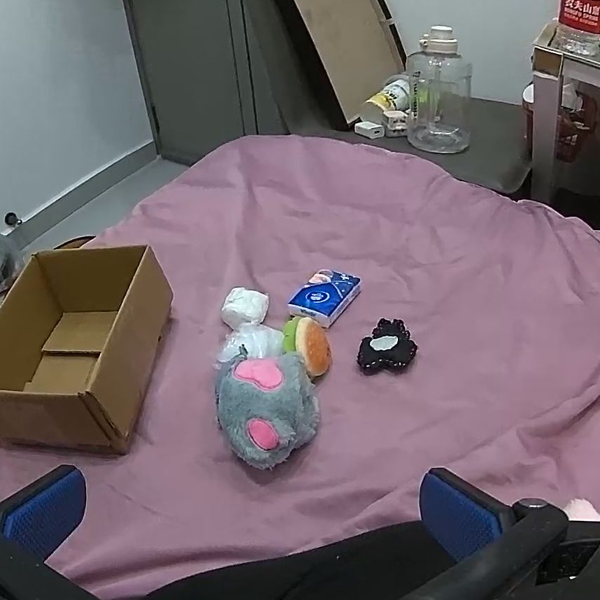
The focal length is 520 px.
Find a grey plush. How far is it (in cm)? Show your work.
Position in the image: (291, 408)
Edge pixels: (222, 428), (310, 381)
Apparent span = √((310 − 222)² + (428 − 381)²) = 100 px
Physical span ≈ 7.8 cm
Distance = focal length × physical span ÷ apparent span = 520 × 7.8 ÷ 100 = 40.6 cm
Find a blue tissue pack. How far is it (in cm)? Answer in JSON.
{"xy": [326, 291], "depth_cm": 54.5}
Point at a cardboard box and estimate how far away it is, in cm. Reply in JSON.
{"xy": [59, 370], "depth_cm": 54.5}
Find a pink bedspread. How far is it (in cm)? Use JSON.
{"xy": [579, 364], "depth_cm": 44.5}
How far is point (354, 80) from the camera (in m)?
0.939
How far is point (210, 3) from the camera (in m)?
1.288
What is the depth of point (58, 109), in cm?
147.5
